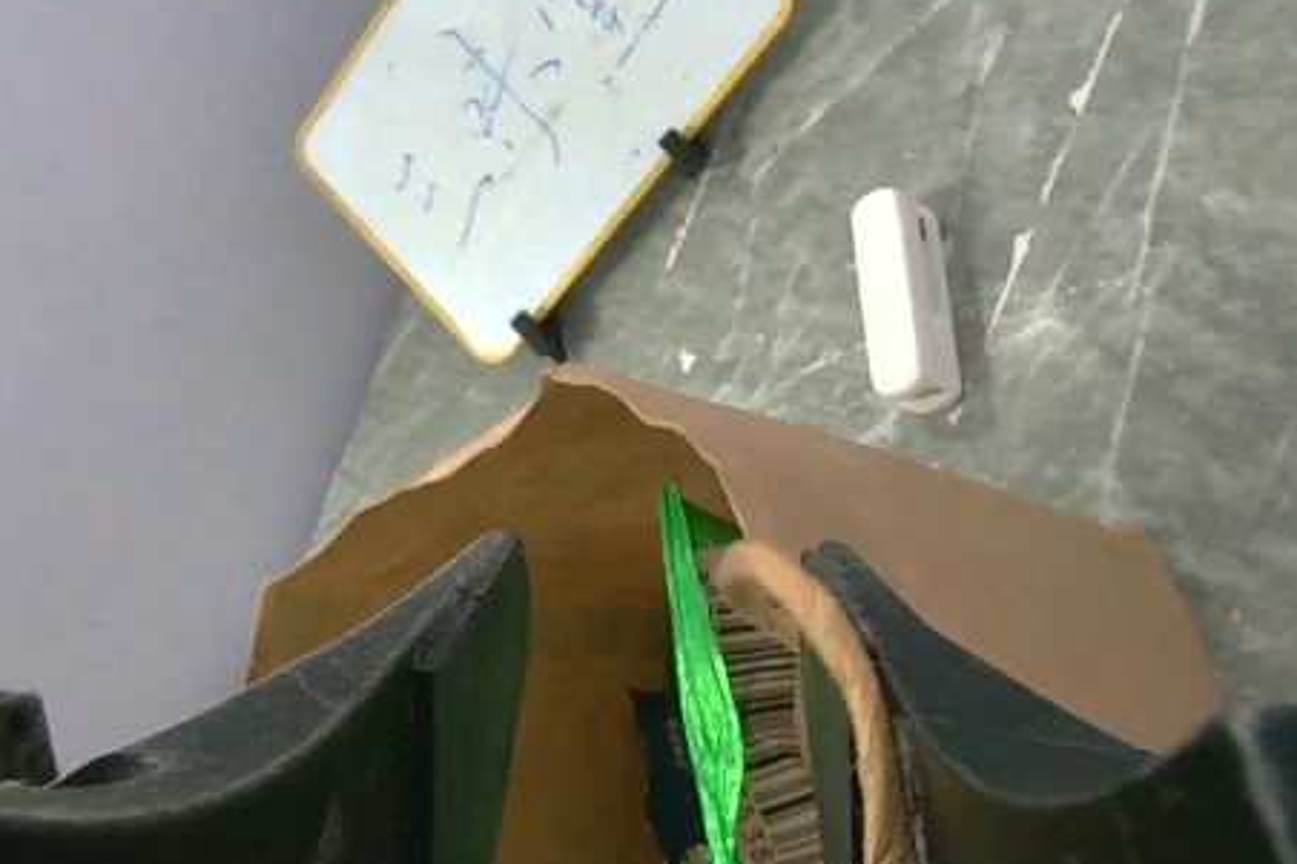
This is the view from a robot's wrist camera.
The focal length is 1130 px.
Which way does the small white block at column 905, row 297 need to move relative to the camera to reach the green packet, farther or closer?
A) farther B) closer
B
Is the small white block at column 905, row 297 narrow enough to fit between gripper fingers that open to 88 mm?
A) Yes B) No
A
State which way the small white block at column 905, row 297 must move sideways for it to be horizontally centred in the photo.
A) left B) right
A
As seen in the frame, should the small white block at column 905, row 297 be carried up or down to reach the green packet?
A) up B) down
B
